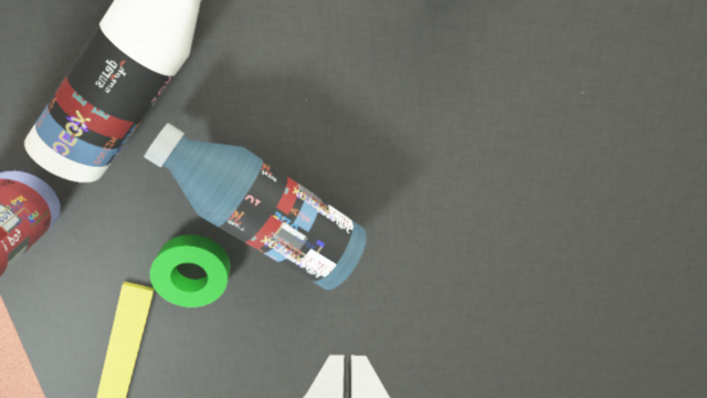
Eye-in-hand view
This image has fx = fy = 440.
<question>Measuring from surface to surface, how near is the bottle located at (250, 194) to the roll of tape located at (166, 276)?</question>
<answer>0.04 m.</answer>
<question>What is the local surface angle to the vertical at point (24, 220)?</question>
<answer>0 deg.</answer>
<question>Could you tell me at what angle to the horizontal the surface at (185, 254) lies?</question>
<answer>0 deg.</answer>
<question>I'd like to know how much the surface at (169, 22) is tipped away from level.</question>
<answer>32 deg.</answer>
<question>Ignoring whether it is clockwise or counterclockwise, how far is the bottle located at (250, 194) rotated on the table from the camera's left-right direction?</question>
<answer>40 deg.</answer>
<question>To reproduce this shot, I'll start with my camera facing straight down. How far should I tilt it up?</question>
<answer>27 deg.</answer>
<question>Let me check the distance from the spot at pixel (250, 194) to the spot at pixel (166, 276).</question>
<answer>0.13 m.</answer>
